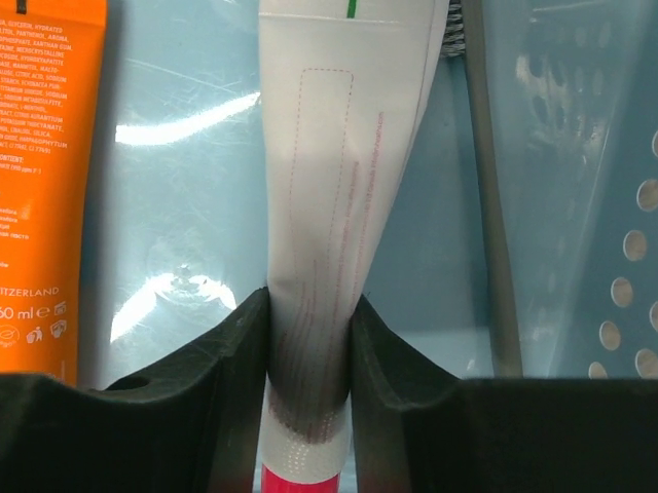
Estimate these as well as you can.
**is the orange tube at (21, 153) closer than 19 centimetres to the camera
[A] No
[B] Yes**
[B]

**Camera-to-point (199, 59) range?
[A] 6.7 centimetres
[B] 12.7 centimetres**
[B]

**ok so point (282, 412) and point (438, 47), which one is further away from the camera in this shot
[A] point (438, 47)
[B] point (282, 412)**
[B]

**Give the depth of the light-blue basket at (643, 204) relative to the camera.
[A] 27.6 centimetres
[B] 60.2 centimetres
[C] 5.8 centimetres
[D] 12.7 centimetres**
[D]

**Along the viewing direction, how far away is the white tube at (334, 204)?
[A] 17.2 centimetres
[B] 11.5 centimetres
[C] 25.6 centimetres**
[B]

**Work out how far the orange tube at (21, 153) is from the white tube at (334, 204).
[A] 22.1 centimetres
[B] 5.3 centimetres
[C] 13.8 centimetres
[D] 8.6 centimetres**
[D]

